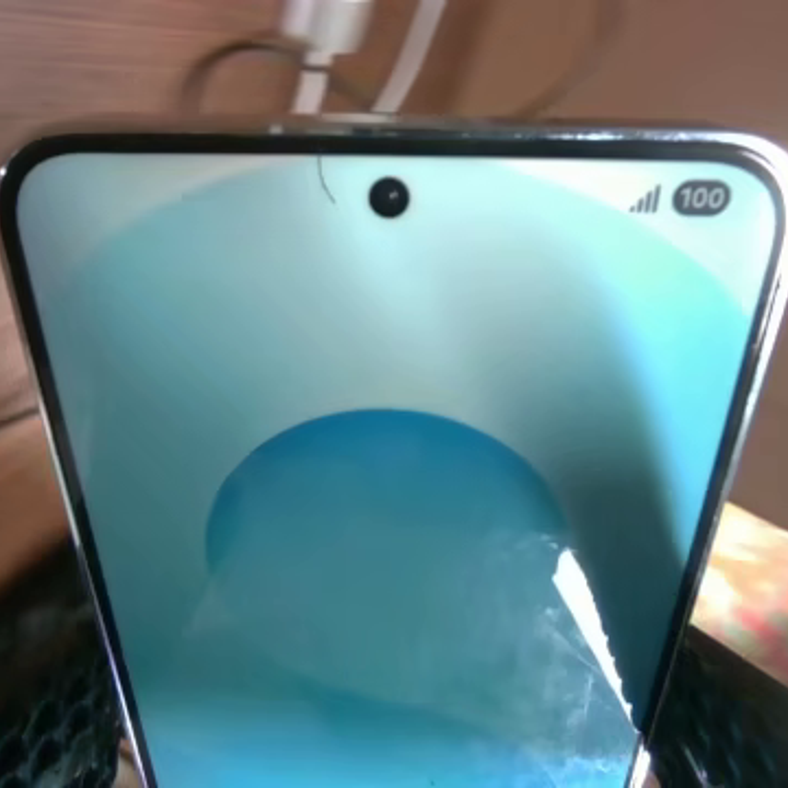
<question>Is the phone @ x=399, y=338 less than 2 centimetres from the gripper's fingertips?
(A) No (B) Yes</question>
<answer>(A)</answer>
